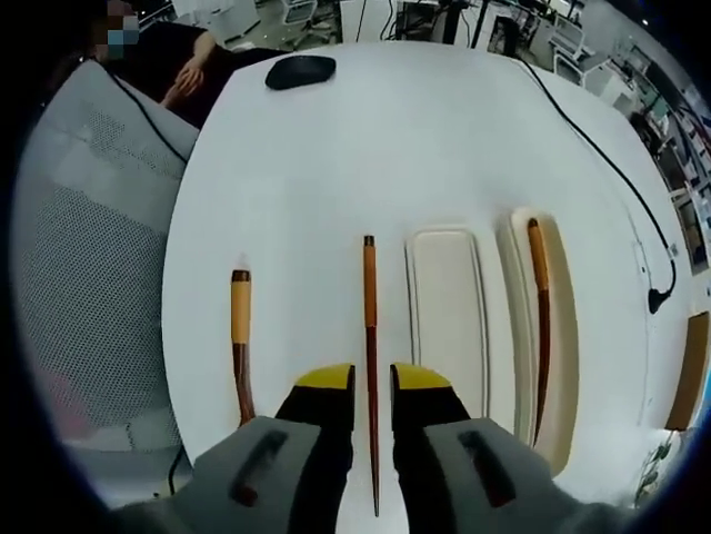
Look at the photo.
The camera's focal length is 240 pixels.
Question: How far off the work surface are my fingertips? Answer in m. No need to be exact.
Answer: The drop is 0.02 m.

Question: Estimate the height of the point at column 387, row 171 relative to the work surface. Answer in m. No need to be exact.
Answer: Its height is 0.00 m.

